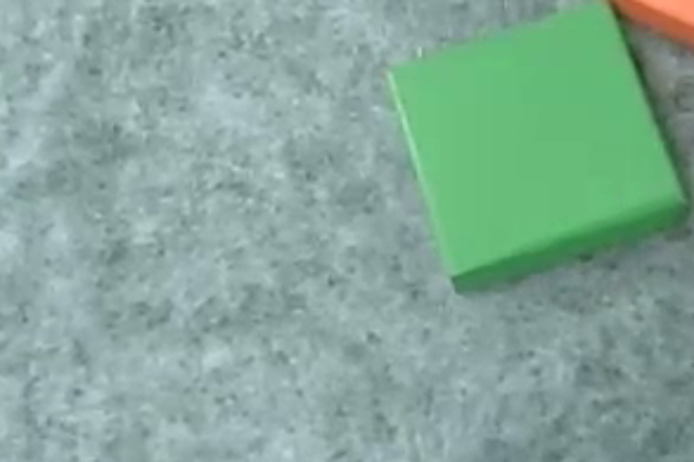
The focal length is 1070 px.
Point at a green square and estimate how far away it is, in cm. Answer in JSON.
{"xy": [538, 140], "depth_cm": 14.4}
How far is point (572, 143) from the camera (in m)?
0.143
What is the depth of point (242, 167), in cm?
15.2
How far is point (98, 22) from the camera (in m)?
0.159
